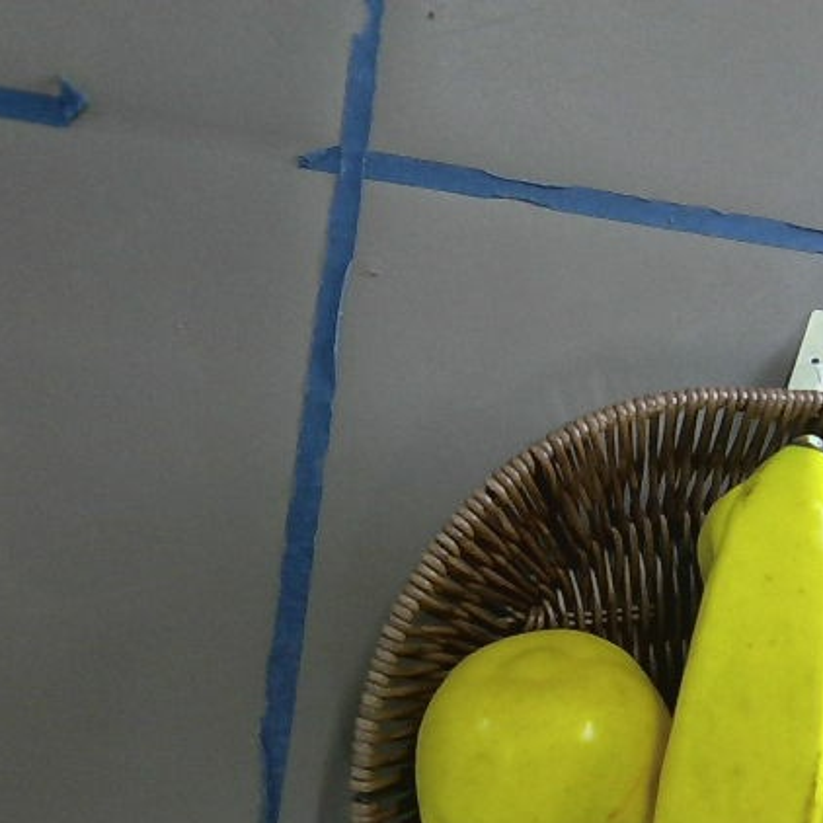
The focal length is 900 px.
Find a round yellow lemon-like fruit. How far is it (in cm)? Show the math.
Location: (543, 732)
Opposite edges: (416, 758), (654, 800)
Size in pixels = sqrt((654 - 416)**2 + (800 - 758)**2) = 242 px
Physical size ~ 6.2 cm
Distance = focal length * physical size / size in pixels = 900 * 6.2 / 242 = 23.1 cm
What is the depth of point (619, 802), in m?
0.22
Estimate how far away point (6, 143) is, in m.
0.29
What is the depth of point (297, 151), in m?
0.30
